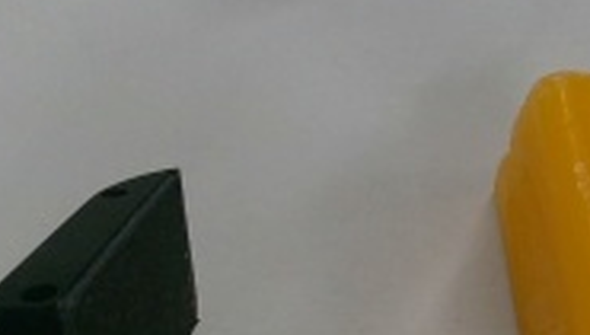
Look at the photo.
In this image, the depth of the spot at pixel [537, 317] is roughly 168 mm.
The spot at pixel [39, 272] has a depth from the camera of 80 mm.
Of the spot at pixel [582, 269] and the spot at pixel [221, 199], the camera is farther from the spot at pixel [221, 199].
The front-to-back separation from the spot at pixel [556, 193] back to the spot at pixel [365, 30] is 88 mm.
From where the picture was taken, the spot at pixel [467, 129] is about 219 mm away.
The distance of the spot at pixel [221, 199] from the spot at pixel [582, 269] is about 114 mm.
